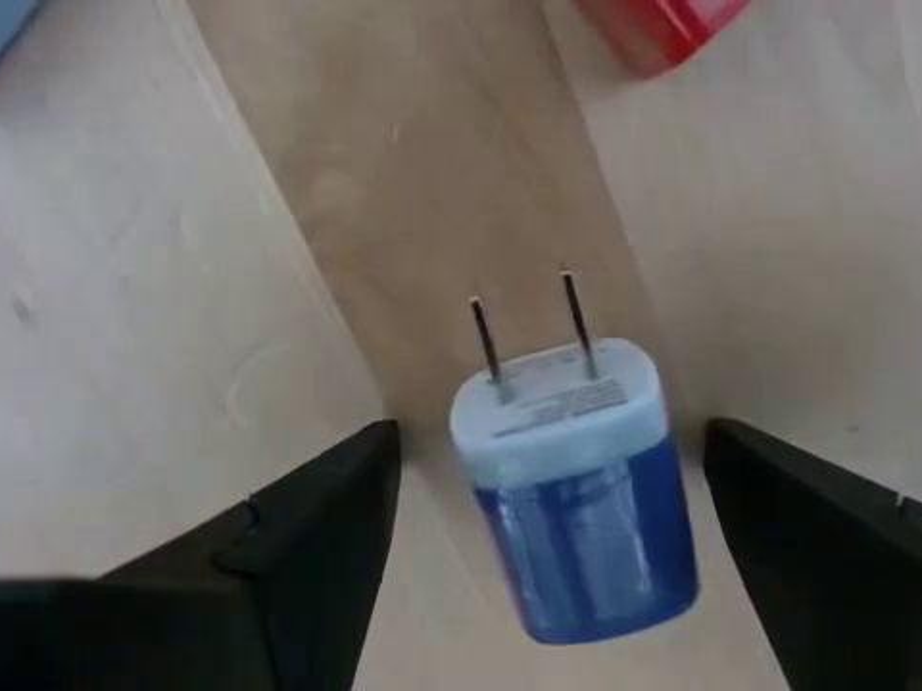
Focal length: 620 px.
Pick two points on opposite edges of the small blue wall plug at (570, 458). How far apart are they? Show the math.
Real span ≈ 4.4 cm
Opposite edges: (540, 353), (622, 634)
Span in pixels = √((622 − 540)² + (634 − 353)²) = 293 px
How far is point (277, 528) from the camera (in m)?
0.067
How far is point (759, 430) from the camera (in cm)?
10.0
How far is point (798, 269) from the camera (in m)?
0.099
